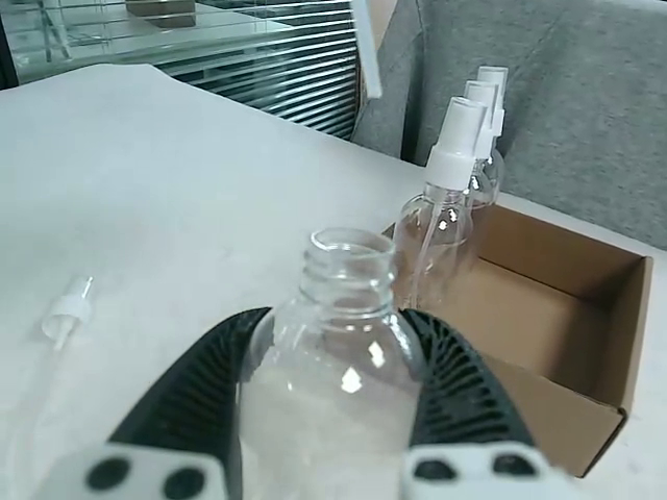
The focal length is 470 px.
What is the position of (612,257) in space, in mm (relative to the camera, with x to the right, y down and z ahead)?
(178, 5, 313)

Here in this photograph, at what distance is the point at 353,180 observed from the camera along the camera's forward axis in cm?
45.2

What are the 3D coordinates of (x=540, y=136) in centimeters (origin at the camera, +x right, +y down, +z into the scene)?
(17.9, -10.3, 42.9)

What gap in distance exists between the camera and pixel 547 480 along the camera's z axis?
7.1 cm

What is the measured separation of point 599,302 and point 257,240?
251 millimetres

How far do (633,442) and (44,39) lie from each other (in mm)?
838

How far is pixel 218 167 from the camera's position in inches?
17.68

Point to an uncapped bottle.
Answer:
(337,385)

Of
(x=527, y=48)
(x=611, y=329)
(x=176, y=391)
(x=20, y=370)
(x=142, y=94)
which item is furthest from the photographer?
(x=142, y=94)

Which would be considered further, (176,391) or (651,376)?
(651,376)

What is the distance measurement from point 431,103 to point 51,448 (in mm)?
449

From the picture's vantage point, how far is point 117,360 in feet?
0.857

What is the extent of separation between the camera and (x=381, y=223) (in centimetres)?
39.6

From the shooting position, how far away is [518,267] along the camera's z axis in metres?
0.353

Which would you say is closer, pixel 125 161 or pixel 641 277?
pixel 641 277

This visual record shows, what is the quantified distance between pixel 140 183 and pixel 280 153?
14.1cm

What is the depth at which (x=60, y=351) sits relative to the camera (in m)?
0.262

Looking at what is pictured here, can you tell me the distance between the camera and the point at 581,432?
215mm
